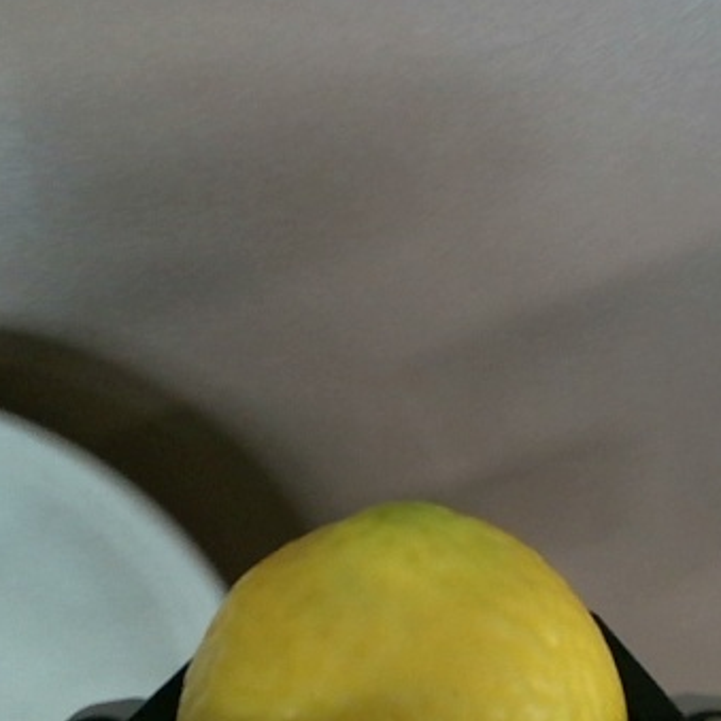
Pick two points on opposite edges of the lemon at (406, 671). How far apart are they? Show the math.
Physical span ≈ 5.7 cm
Endpoints: (188, 671), (615, 671)
Apparent span = 615 − 188 = 427 px
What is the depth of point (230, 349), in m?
0.202
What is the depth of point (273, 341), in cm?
20.2
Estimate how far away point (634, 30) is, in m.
0.187
